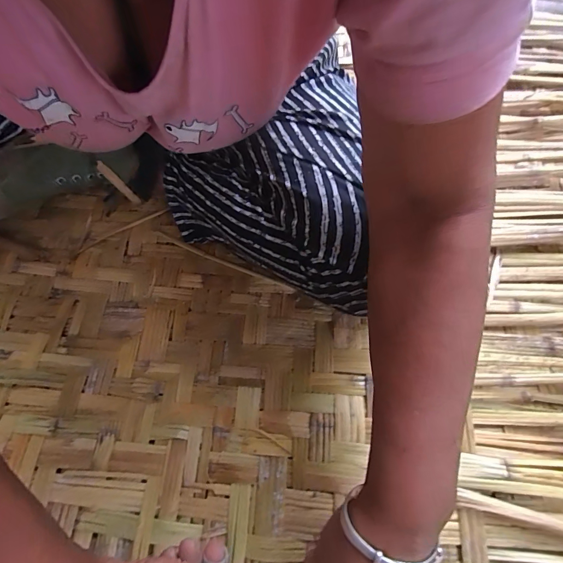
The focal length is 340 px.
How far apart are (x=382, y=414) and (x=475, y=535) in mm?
204

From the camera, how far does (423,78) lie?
165mm

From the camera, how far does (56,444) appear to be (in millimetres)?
347

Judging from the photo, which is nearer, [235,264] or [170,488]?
[170,488]

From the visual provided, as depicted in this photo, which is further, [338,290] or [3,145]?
[3,145]

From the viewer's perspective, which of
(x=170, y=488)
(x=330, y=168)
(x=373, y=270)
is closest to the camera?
(x=373, y=270)

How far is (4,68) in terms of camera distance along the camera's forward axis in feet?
0.70

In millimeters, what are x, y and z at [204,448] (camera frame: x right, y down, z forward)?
(-79, 171, 353)

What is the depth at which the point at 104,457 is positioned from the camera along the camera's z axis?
348mm

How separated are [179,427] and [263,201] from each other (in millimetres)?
248

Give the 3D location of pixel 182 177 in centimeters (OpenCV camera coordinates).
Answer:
(-10.8, -11.3, 37.3)

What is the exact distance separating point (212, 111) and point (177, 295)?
8.46 inches

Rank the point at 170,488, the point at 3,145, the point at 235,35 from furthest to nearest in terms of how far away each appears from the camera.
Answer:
the point at 3,145
the point at 170,488
the point at 235,35

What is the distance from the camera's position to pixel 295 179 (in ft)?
1.00

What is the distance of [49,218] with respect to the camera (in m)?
0.45

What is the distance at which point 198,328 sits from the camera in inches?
15.55

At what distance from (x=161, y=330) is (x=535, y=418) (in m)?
0.41

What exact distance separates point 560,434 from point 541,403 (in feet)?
0.11

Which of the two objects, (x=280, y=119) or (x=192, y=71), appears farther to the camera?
(x=280, y=119)

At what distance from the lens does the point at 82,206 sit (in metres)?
0.45

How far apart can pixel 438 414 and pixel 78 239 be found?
44.0 centimetres

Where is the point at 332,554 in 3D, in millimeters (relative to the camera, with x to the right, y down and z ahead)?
(35, 192, 245)

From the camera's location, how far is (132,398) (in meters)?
0.37
